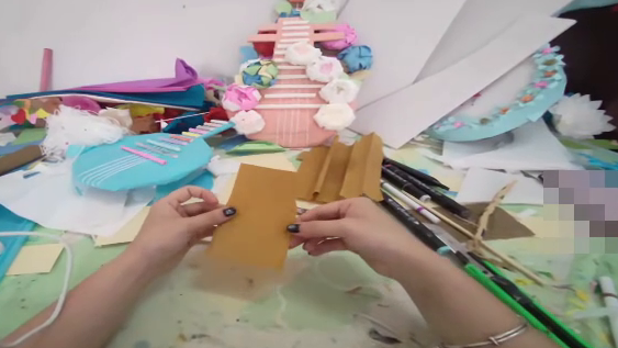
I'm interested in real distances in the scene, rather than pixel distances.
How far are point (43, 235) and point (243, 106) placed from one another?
42.5 cm

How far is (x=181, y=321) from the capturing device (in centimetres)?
31.0

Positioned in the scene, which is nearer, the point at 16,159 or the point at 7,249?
the point at 7,249

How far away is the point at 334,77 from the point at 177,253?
1.628 feet

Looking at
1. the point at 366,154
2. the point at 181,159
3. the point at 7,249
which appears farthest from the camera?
the point at 366,154

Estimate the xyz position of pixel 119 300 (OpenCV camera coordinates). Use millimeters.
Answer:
(-163, 145, 275)

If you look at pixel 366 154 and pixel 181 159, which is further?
pixel 366 154

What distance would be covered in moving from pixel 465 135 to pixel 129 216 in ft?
1.85

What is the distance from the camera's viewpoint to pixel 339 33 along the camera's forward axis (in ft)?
2.29

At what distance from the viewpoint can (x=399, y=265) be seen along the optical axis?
30.3 centimetres

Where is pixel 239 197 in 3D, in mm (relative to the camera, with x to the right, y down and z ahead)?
(-75, 32, 358)

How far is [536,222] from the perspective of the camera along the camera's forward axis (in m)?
0.49

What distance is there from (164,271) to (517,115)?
59.0 centimetres

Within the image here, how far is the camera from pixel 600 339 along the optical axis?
0.34 meters

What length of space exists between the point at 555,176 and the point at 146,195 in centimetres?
56.2

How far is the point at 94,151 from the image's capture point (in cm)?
52.9

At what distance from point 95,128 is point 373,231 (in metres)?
0.52

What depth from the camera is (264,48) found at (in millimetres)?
701

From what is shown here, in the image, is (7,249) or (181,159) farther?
(181,159)

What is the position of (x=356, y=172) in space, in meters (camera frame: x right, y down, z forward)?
(0.067, -0.003, 0.540)

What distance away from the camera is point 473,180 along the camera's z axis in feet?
1.85

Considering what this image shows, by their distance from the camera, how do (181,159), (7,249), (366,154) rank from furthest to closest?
(366,154)
(181,159)
(7,249)

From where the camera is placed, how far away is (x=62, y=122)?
556 millimetres
